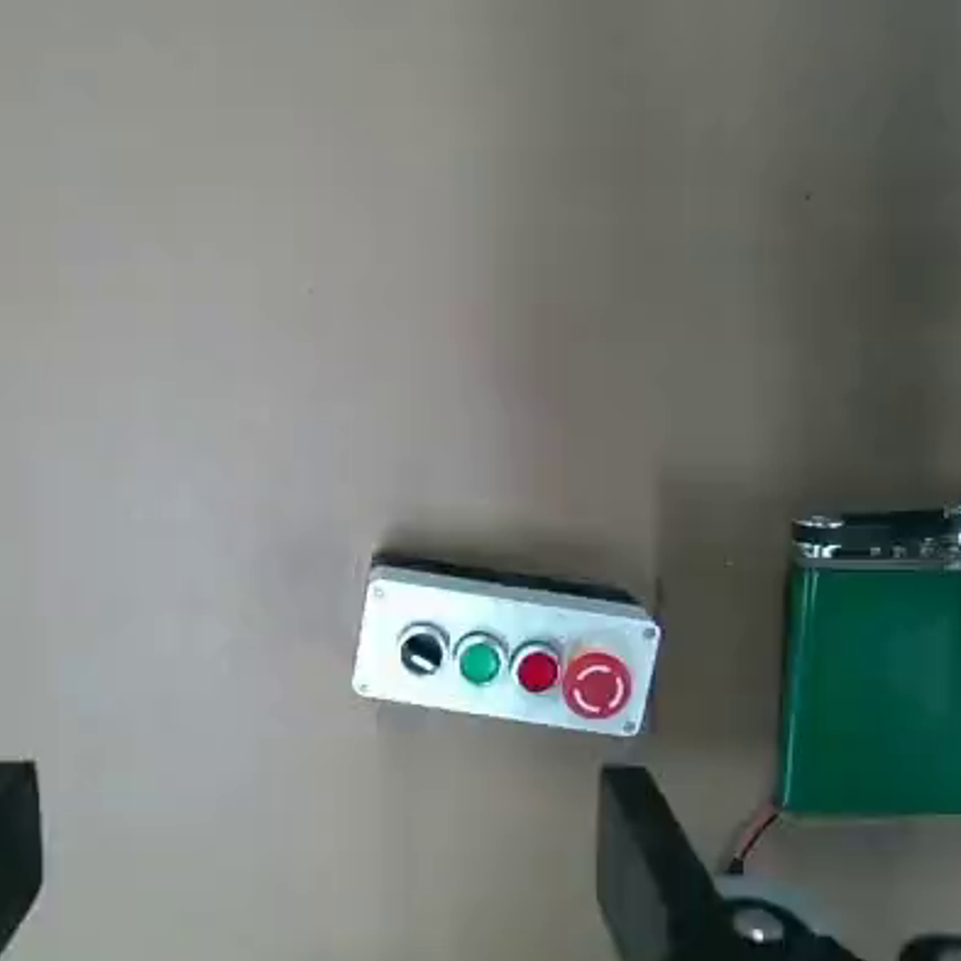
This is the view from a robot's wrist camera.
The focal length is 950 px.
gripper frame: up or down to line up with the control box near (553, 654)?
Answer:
down
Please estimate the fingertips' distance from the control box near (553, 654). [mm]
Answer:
402 mm
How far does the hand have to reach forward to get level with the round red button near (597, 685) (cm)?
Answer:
36.2 cm
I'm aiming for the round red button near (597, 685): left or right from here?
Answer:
right
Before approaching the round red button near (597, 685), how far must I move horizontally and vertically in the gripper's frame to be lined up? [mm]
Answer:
126 mm right and 114 mm down
